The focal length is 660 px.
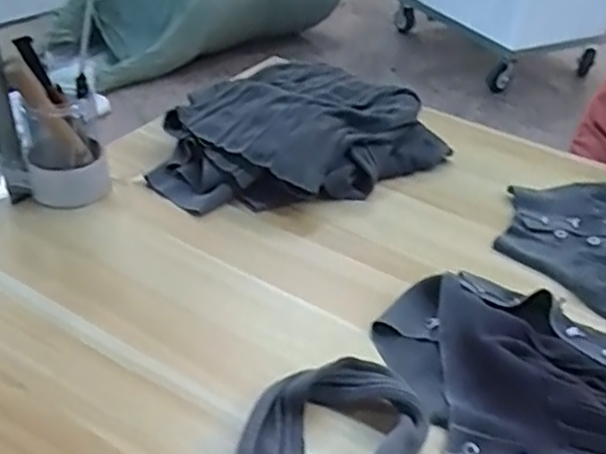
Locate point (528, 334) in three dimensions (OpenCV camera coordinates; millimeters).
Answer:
(189, 90, 547)

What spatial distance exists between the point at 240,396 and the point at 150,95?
2.279 m

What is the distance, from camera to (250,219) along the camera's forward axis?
707mm

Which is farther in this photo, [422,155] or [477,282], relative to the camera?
[422,155]

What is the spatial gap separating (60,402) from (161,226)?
23.0 cm

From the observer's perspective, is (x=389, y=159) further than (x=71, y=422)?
Yes

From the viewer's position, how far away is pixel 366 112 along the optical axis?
81.0 cm

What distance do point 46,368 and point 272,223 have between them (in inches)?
10.97

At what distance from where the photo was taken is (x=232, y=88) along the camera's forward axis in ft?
2.685

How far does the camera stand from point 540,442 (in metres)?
0.481

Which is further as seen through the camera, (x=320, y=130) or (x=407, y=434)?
(x=320, y=130)

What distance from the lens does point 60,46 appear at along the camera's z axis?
8.187 feet

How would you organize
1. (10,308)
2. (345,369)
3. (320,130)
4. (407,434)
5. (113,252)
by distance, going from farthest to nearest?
(320,130) → (113,252) → (10,308) → (345,369) → (407,434)

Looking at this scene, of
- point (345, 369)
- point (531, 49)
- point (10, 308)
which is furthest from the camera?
point (531, 49)

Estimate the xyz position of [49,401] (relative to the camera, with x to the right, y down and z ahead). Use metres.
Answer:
(-0.192, 0.133, 0.501)

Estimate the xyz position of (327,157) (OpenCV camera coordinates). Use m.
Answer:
(0.027, -0.076, 0.723)

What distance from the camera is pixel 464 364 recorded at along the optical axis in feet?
1.759

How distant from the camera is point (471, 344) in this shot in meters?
0.538

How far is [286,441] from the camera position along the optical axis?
479 mm

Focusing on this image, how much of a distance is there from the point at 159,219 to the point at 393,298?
26.1 centimetres

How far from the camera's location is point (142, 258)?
0.642 m

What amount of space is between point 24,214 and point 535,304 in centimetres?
51.7

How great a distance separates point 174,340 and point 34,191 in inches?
9.95
